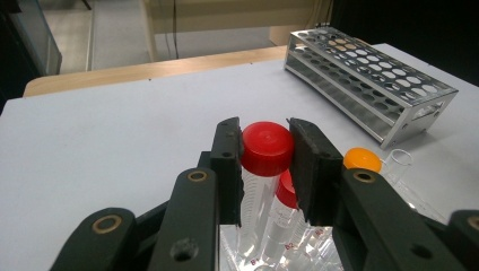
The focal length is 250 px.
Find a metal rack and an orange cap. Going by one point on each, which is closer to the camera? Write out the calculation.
Metal rack: at (393, 98), depth ≈ 30.0 cm
Orange cap: at (362, 158), depth ≈ 14.5 cm
Depths: 14.5 < 30.0
Closer: orange cap
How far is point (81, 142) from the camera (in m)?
0.303
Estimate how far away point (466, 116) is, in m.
0.405
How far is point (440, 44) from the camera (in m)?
1.039
